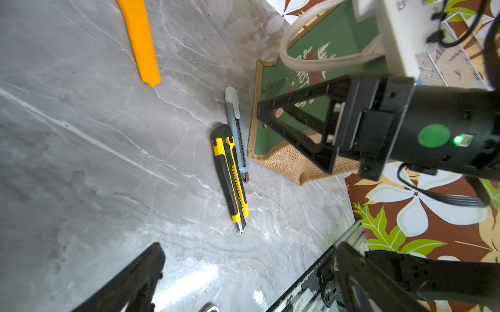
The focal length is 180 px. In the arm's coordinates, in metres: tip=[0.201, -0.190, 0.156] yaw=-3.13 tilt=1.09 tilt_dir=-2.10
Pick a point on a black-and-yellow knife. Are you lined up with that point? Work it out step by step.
Black-and-yellow knife: pixel (223, 140)
Where the gripper would land if lowered straight down: (154, 243)
Gap right in the picture ≈ 0.067 m
Gap up in the picture ≈ 0.134 m
Picture right, in the arm's axes = (cos(yaw), sin(yaw)) = (cos(-3.13), sin(-3.13)) = (-1.000, -0.012)
Picture up, in the arm's axes = (-sin(yaw), cos(yaw)) = (0.012, -1.000)
Move = gap right × picture right + gap up × picture up = 0.067 × (-1.000, -0.012) + 0.134 × (0.012, -1.000) = (-0.065, -0.135) m
Goal = tip + move = (0.201, -0.190) + (-0.065, -0.135) = (0.136, -0.325) m
Length of the move = √((-0.065)² + (-0.135)²) = 0.150 m
Lined up (within 0.02 m)? 0.150 ≥ 0.02, so no
